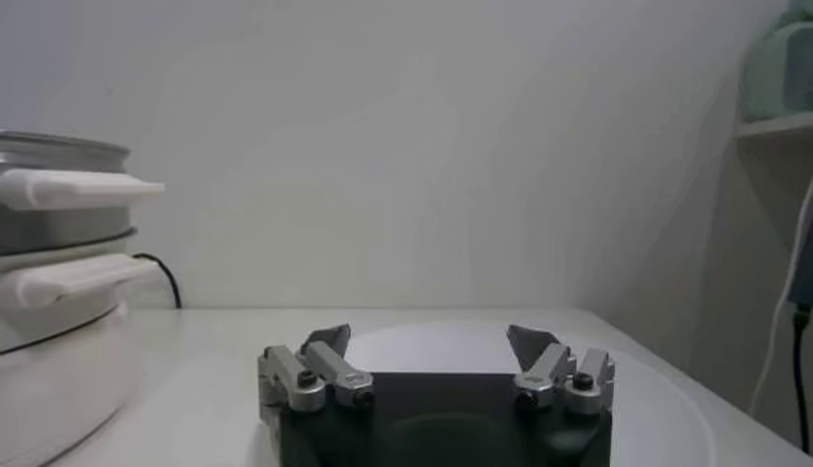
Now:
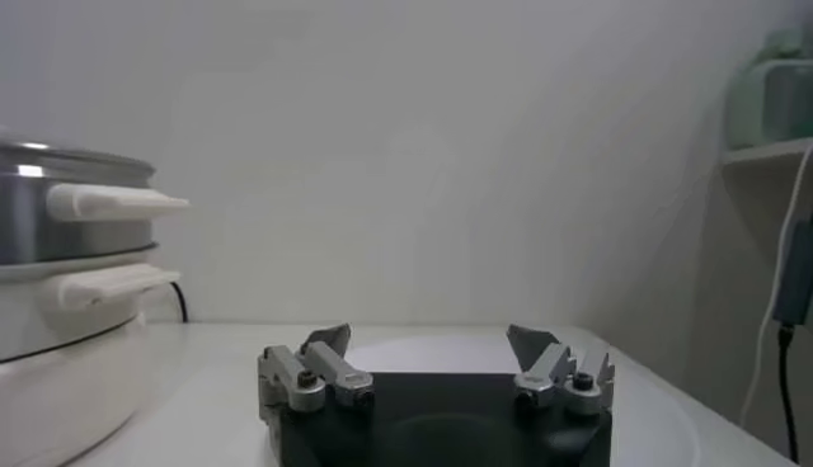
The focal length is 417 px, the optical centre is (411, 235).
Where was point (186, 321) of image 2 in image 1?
[178, 307]
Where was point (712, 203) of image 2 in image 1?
[725, 180]
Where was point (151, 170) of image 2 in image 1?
[123, 152]
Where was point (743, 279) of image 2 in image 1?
[756, 259]
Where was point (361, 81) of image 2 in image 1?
[354, 54]
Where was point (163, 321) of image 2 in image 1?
[152, 307]
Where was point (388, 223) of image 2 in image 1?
[385, 205]
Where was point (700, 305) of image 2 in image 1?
[710, 286]
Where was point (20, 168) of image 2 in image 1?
out of view
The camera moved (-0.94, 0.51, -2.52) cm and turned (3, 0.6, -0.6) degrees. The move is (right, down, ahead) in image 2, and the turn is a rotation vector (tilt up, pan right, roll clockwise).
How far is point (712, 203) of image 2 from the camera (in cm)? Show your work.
In image 1: (725, 180)
Lens distortion: small
Without the rotation = (725, 180) rotated by (-3, -0.6, 0.6) degrees = (717, 206)
Shift in x = 717 - 712 = 5 px, too small to triangulate
Estimated depth ≈ 70.8 cm
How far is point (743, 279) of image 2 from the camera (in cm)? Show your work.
In image 1: (756, 259)
Lens distortion: small
Without the rotation = (756, 259) rotated by (-3, -0.6, 0.6) degrees = (750, 284)
Shift in x = 750 - 743 = 7 px, too small to triangulate
Estimated depth ≈ 72.6 cm
